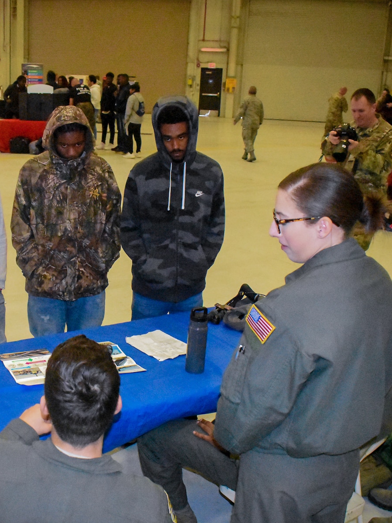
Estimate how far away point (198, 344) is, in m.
2.457
